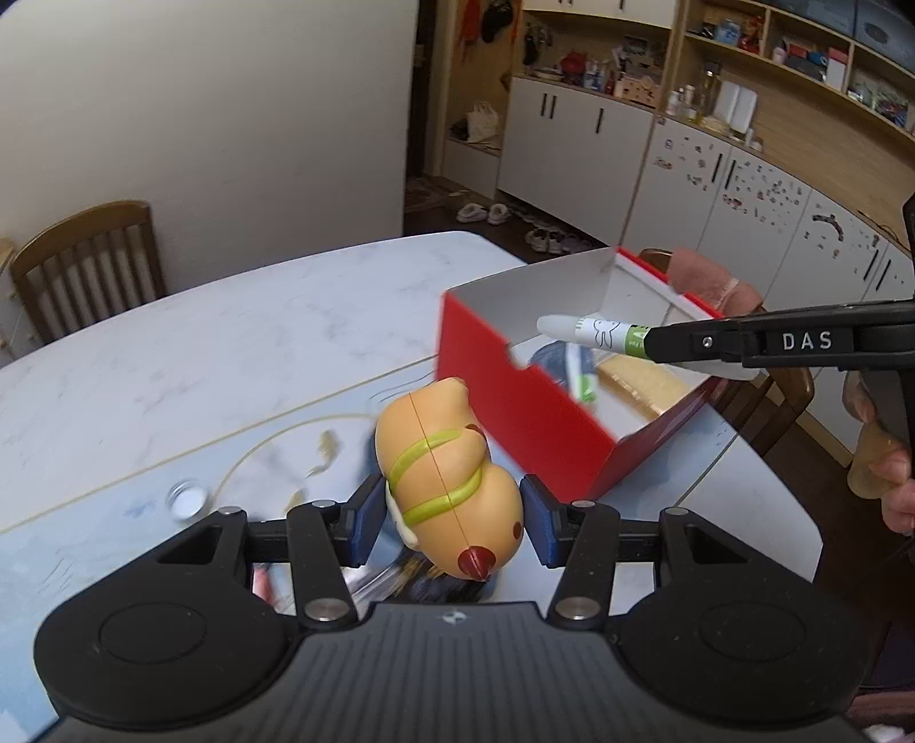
Operator: closer to camera: the red box near x=579, y=452 or the tan animal toy near x=452, y=504?
Robot: The tan animal toy.
Operator: In this image, is the tan animal toy near x=452, y=504 narrower than 20 mm? Answer yes or no.
Robot: No.
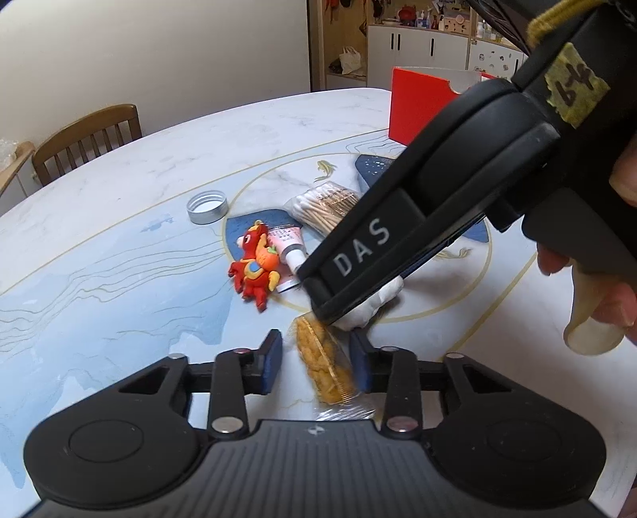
Operator: closer to camera: the small snack near x=333, y=380 or the red-rimmed box near x=421, y=90?
Robot: The small snack.
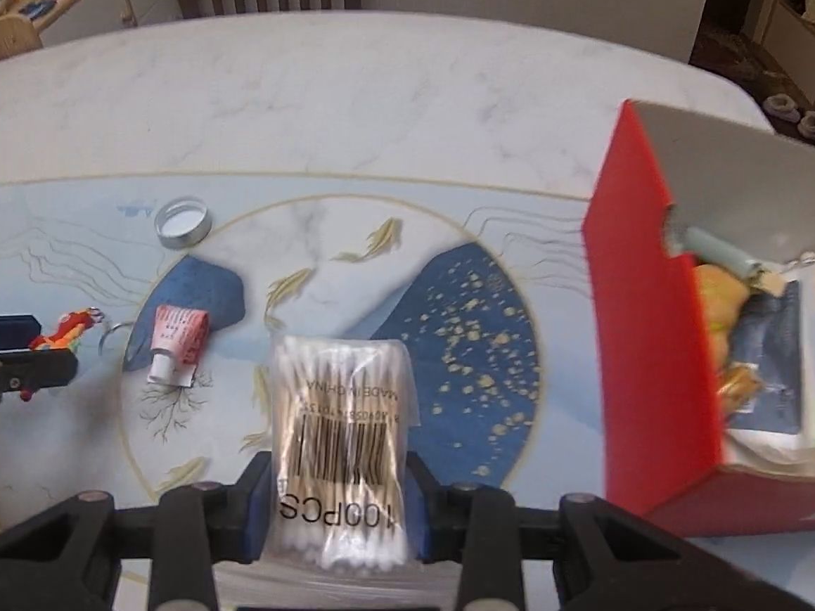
Operator: closer to camera: the shoebox near x=773, y=195 or the cotton swab pack near x=344, y=399?
Robot: The cotton swab pack.
